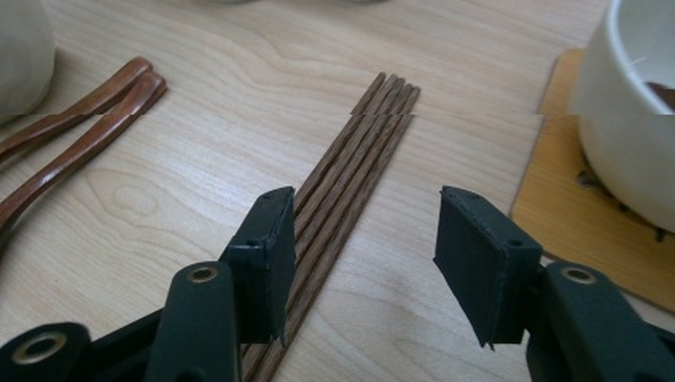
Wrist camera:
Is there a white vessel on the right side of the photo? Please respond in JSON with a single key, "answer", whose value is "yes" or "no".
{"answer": "yes"}

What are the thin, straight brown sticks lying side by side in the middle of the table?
Wooden chopsticks

Now find how far the coaster near [575, 231] is from point [64, 320]. [centimeters]
21.7

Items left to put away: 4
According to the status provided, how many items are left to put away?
There are 4 items left to put away.

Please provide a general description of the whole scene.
A dark two-jawed gripper is positioned above a light wood-grain tabletop on which a bundle of brown chopsticks lies. Glossy reddish-brown wooden utensils rest to the left, near a pale rounded object. On the right, a white vessel stands on a tan wooden board.

For point [658, 109] and the coaster near [575, 231], whose distance to the camera is larger?
coaster near [575, 231]

